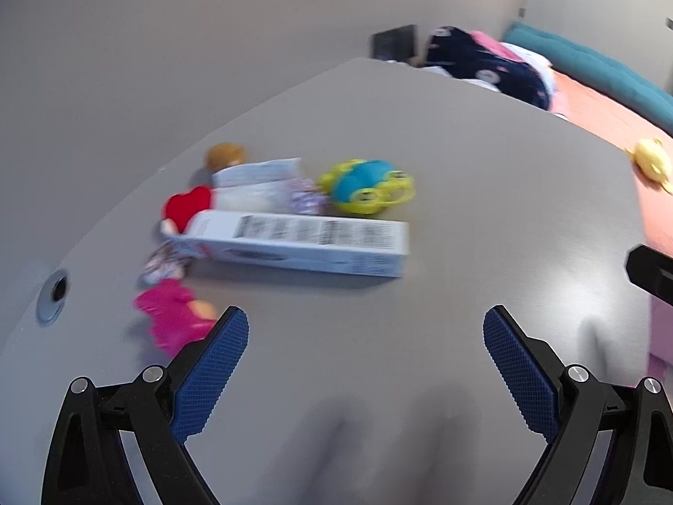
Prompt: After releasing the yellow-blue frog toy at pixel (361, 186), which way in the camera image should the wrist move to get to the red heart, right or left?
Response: Left.

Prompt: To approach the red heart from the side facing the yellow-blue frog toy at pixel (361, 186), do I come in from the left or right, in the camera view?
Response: Right.

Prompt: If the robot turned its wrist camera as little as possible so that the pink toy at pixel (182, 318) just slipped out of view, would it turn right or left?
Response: Right.

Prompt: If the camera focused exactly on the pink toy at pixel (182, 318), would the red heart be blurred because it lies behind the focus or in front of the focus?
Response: Behind the focus.

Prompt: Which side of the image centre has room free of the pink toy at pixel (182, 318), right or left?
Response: Right.

